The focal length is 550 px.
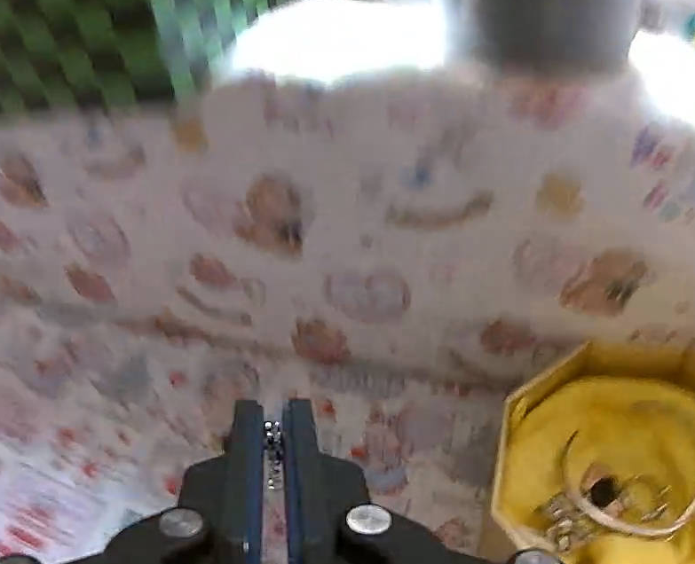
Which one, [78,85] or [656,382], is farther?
[656,382]

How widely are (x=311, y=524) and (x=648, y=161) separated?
0.488ft

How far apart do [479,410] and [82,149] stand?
209 millimetres

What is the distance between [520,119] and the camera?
16.2 centimetres

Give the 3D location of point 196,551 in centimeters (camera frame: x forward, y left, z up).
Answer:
(6.9, 2.0, -3.9)

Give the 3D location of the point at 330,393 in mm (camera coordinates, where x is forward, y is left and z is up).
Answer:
(240, 7, -50)

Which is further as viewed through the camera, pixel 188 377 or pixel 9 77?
pixel 188 377

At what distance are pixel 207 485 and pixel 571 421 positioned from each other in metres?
0.15

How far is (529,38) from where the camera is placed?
0.530ft

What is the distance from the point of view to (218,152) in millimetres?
200

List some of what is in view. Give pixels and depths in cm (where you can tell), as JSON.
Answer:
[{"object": "silver chain", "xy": [272, 451]}, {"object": "yellow box", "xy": [643, 475], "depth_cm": 17.8}]

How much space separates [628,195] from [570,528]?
0.365ft

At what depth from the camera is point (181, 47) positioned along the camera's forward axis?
162 millimetres

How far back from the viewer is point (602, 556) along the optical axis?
143mm

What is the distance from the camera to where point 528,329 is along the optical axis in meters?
0.22

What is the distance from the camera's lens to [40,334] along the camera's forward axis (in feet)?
0.88

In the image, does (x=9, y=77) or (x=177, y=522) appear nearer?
(x=177, y=522)

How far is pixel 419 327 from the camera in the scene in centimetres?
23.6
